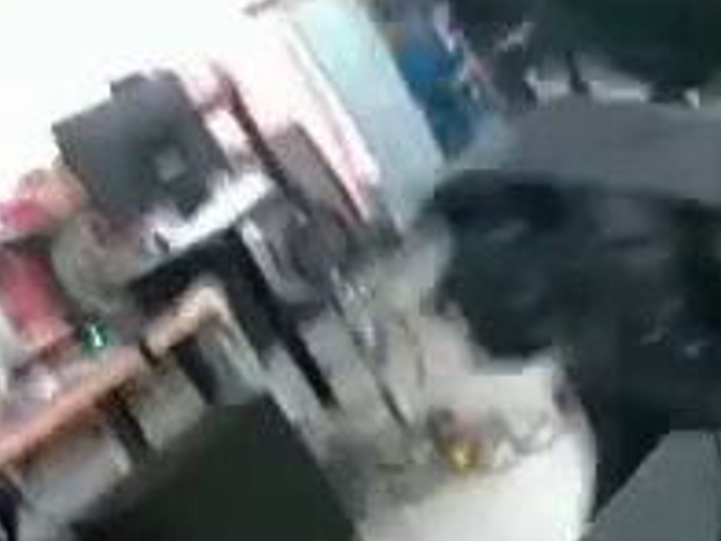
Prompt: In terms of distance from the camera, by what margin does the spot at pixel (141, 97) exceed the spot at pixel (652, 255), in feet? No need to be exact. Number only.
Response: 13

Prompt: In terms of distance from the camera, by what margin does the spot at pixel (307, 384) exceed the spot at pixel (590, 329), in feet? No need to be exact. Number only.
Response: 15

Prompt: The spot at pixel (49, 53) or the spot at pixel (454, 502): which one is farther away from the camera?
Response: spot at pixel (49, 53)

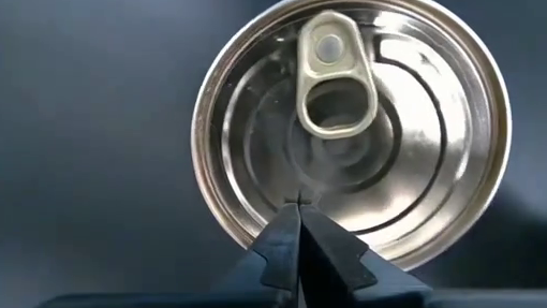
Prompt: The spot at pixel (47, 208) or the spot at pixel (186, 89): which one is farther away from the camera?
Response: spot at pixel (47, 208)

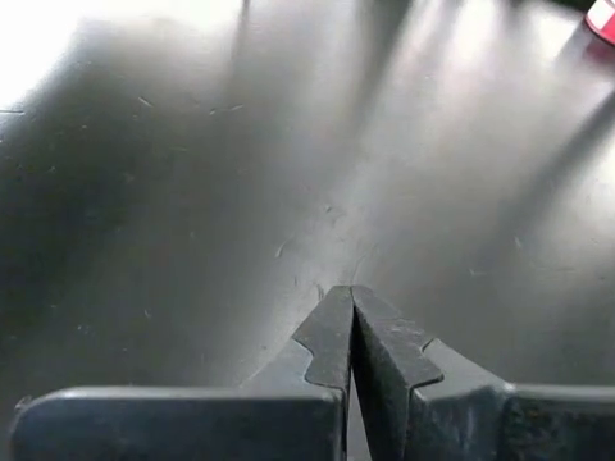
Prompt: The spot at pixel (124, 315) or the spot at pixel (426, 28): which one is farther away from the camera?
Response: spot at pixel (426, 28)

